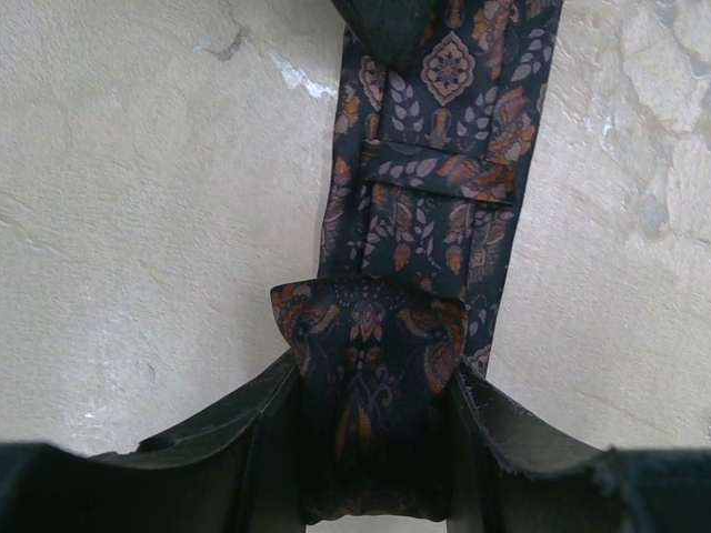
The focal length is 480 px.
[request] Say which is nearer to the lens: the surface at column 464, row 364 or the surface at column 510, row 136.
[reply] the surface at column 464, row 364
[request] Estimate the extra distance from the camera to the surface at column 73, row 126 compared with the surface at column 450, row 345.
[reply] about 1.4 inches
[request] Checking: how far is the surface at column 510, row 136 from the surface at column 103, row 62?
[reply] about 4.9 inches
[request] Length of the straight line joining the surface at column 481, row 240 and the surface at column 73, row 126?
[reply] about 5.0 inches
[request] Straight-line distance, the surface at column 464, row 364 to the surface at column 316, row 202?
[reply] about 2.8 inches
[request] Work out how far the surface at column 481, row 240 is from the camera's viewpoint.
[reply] about 5.9 inches
